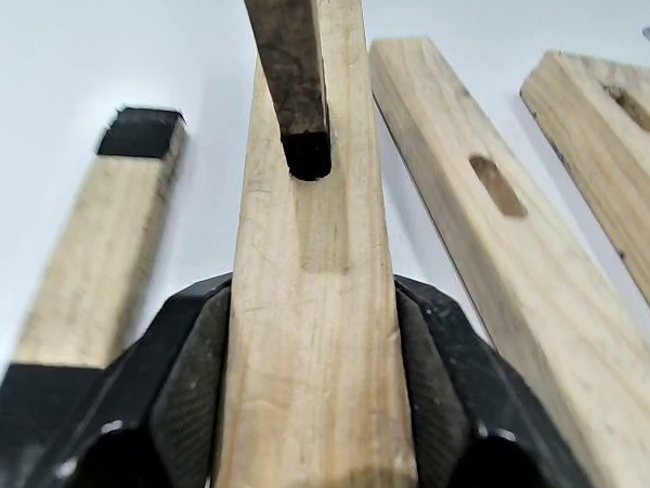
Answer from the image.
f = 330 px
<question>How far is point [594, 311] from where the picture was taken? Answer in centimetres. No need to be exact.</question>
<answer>9 centimetres</answer>
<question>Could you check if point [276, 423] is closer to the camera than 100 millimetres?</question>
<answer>Yep</answer>
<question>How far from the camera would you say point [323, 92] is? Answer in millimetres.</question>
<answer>79 millimetres</answer>
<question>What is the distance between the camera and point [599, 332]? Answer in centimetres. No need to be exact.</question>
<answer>9 centimetres</answer>
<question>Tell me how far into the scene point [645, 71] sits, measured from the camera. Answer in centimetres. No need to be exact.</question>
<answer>19 centimetres</answer>
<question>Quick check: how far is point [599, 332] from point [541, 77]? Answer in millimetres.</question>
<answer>158 millimetres</answer>
